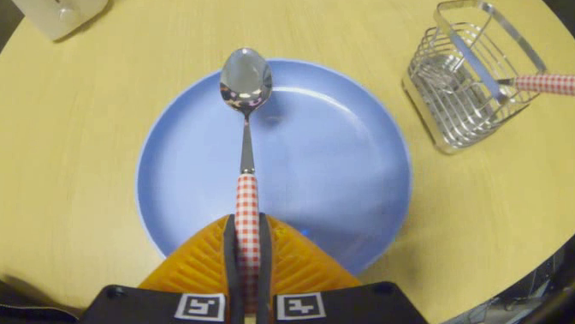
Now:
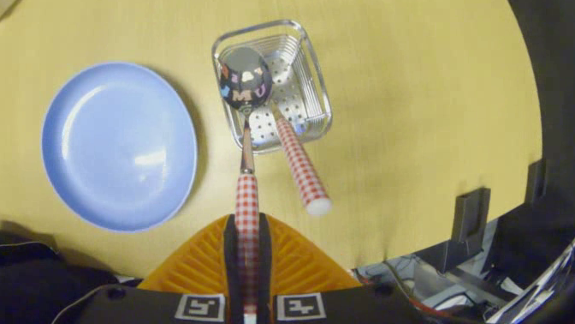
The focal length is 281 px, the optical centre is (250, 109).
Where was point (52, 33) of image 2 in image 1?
[152, 44]
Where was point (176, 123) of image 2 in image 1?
[366, 134]
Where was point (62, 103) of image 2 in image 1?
[178, 114]
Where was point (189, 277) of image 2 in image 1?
on the gripper
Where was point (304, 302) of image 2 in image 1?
on the gripper
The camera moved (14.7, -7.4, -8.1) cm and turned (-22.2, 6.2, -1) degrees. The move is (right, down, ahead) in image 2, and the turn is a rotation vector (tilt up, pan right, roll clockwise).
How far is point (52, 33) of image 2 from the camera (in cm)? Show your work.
Match in image 1: (152, 44)
Lens distortion: too large to triangulate
Estimated depth ≈ 32.8 cm
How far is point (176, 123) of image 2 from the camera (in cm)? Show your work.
Match in image 1: (366, 134)
Lens distortion: too large to triangulate
Estimated depth ≈ 29.0 cm
